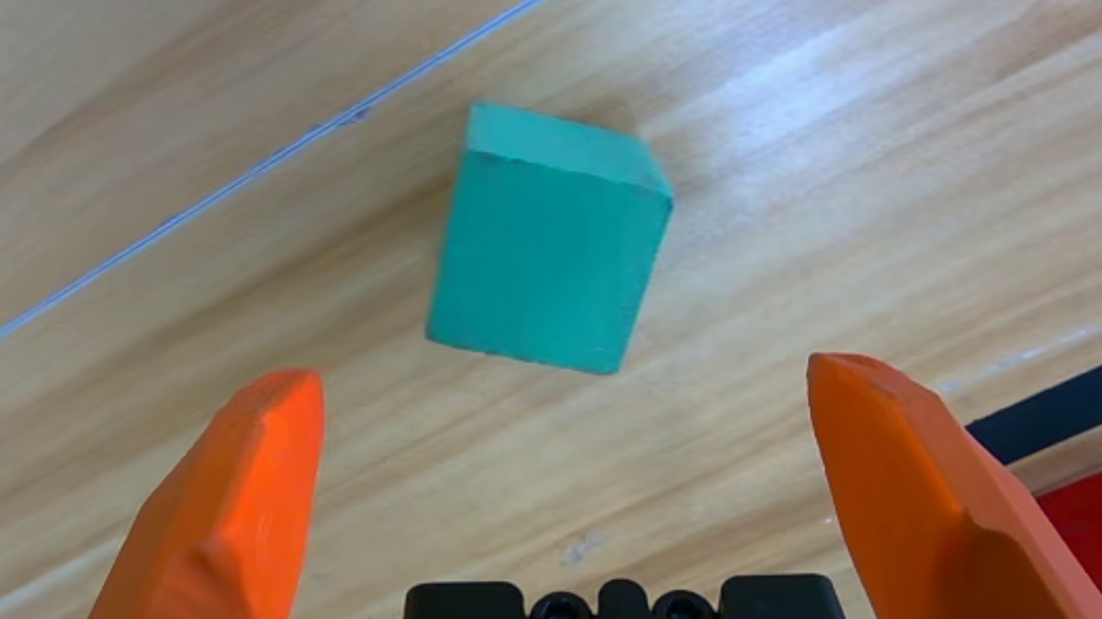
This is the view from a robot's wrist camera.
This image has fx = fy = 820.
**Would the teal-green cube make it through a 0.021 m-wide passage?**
No.

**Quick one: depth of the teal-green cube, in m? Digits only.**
0.150

